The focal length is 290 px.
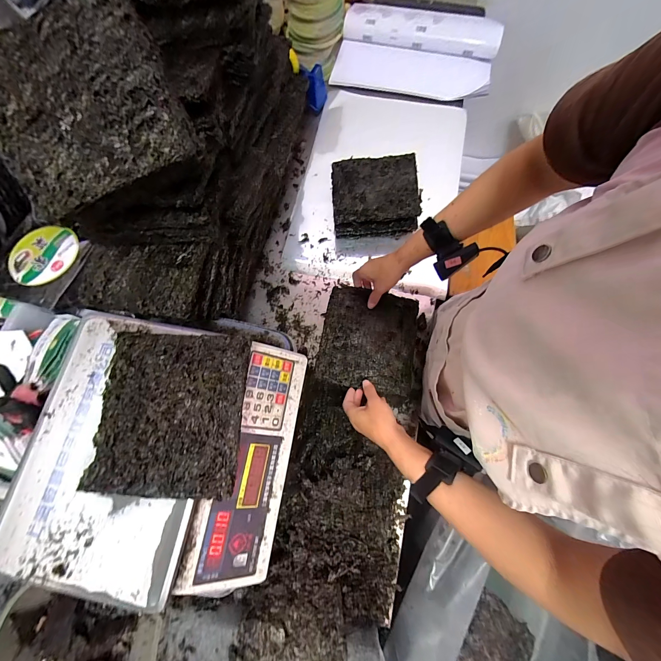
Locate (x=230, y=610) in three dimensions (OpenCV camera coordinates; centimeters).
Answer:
(-17.6, 49.1, 50.4)

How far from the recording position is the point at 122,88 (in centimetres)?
32.0

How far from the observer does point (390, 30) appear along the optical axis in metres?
0.985

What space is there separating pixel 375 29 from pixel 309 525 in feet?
4.855

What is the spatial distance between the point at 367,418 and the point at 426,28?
1.292 meters

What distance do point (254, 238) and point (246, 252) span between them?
53 millimetres

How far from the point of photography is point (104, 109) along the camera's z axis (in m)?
0.322

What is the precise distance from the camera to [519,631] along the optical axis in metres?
0.553

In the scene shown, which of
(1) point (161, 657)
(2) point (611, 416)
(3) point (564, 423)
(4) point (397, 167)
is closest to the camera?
(2) point (611, 416)

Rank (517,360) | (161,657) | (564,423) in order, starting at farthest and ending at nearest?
(161,657)
(517,360)
(564,423)

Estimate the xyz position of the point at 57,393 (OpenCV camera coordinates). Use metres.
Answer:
(-0.366, 0.085, 0.385)

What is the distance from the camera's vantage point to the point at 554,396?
0.709ft

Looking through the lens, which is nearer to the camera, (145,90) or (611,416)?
(611,416)

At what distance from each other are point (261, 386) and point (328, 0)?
104.4 centimetres

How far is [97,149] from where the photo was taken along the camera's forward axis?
1.084 ft

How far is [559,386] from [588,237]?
0.109m

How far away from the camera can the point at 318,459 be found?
22.16 inches

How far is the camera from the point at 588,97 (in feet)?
0.784

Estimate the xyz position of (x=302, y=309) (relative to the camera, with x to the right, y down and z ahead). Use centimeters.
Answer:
(-6.9, -5.3, 71.4)

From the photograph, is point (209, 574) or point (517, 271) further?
point (209, 574)

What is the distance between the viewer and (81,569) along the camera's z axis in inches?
13.09

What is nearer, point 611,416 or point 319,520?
point 611,416
